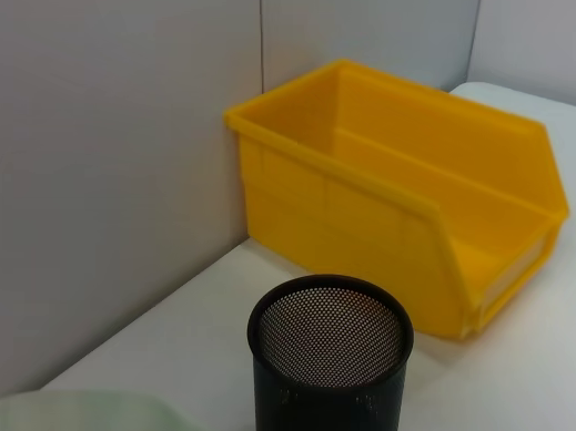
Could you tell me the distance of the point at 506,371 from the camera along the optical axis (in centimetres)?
44.7

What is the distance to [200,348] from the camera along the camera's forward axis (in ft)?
1.521

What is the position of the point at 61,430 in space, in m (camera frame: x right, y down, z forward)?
(-0.119, 0.114, 0.358)

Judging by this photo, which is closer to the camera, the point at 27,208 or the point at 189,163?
the point at 27,208

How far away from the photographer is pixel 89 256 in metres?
0.436

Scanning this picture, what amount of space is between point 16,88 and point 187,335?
0.204 m

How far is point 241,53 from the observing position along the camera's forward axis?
0.489 meters

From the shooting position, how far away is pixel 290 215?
0.507m

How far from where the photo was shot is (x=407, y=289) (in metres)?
0.454

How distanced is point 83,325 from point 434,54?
0.498m

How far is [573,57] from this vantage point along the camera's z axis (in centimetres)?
77.4

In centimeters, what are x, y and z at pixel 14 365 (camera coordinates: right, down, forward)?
(-16.7, 9.2, 41.7)

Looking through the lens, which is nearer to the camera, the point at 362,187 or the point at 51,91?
the point at 51,91

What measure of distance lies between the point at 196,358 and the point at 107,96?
0.181 meters

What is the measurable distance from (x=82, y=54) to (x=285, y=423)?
0.228m

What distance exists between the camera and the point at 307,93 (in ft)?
1.809

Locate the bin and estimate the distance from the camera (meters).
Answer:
[387,221], 0.434 meters

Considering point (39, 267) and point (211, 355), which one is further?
point (211, 355)
